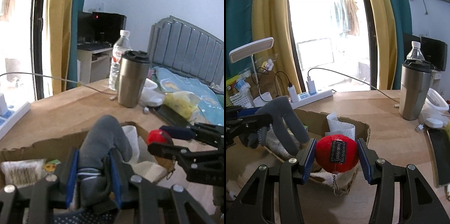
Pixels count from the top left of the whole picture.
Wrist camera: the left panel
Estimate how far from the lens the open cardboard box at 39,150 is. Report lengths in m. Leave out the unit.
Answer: 0.192
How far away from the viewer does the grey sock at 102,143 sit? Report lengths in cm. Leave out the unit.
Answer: 11.8
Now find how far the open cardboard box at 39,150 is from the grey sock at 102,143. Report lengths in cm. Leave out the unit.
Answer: 13.3
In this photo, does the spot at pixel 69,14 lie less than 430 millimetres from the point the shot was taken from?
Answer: no
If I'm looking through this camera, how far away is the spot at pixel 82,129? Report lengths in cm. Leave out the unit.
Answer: 33.4
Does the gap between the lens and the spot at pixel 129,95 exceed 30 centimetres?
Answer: yes
